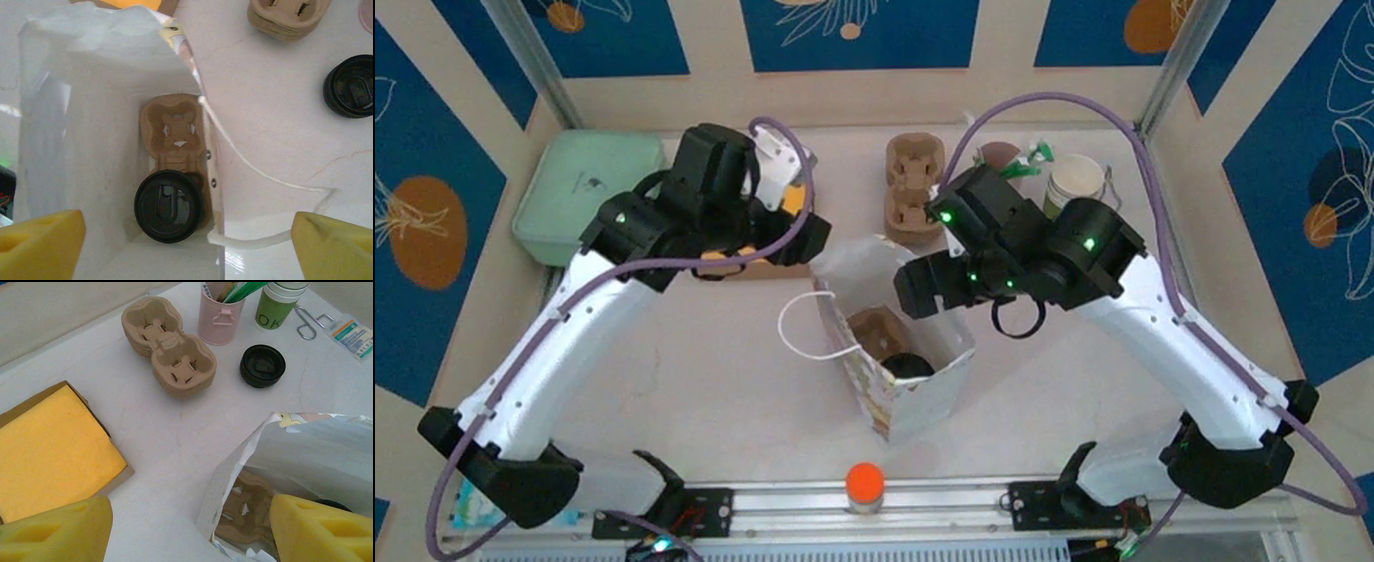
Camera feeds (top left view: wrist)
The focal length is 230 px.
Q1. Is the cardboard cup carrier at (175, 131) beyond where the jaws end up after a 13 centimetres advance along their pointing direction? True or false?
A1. True

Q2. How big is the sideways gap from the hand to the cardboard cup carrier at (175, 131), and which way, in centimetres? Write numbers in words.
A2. Two centimetres left

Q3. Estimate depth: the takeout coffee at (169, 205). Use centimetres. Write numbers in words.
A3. Twenty-eight centimetres

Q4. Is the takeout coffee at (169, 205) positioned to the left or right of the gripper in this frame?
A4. Left

